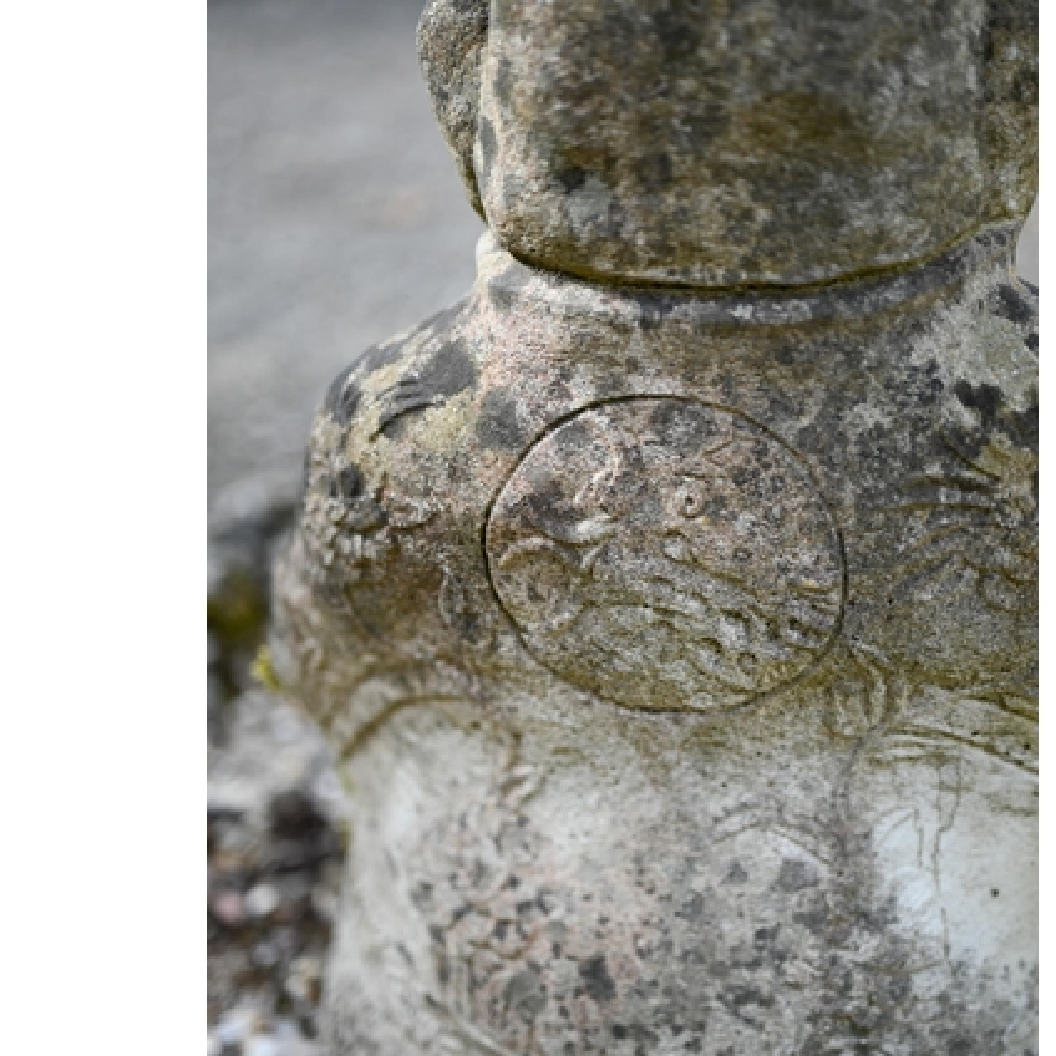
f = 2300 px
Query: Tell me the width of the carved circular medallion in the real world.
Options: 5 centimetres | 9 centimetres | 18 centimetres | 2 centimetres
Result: 9 centimetres
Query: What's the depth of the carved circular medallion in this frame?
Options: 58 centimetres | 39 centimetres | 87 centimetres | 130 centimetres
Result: 58 centimetres
